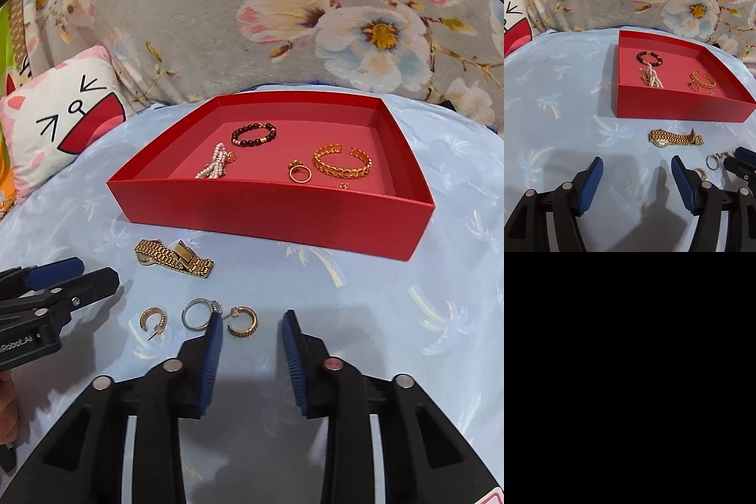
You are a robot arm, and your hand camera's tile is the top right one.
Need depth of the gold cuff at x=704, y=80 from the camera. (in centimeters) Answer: 26.2
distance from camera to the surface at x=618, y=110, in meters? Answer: 0.156
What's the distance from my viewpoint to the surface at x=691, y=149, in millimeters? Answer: 151
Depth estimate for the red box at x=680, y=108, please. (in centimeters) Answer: 15.8
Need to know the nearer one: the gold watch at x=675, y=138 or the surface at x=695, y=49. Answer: gold watch at x=675, y=138
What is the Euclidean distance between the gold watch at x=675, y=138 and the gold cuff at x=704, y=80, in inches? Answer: 7.7
